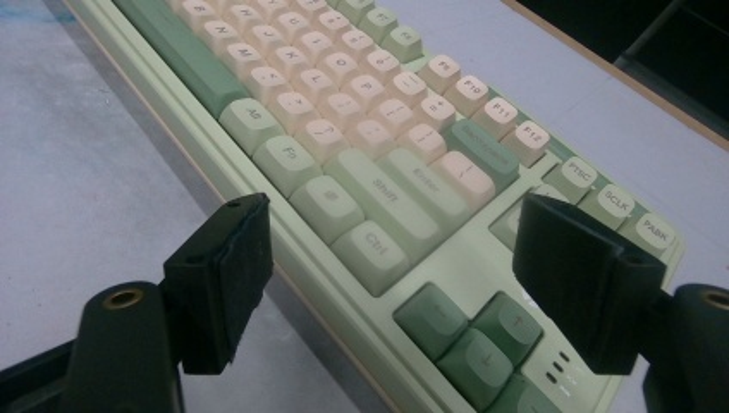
[INFO] point (683,78)/the arrow keys at (468,331) closer to camera: arrow keys at (468,331)
[INFO] farther from camera (point (239,90) vs point (329,305)): point (239,90)
[INFO] proximity winner point (375,205) vs point (112,62): point (375,205)
[INFO] camera-to-point (545,341) distance (cm): 13
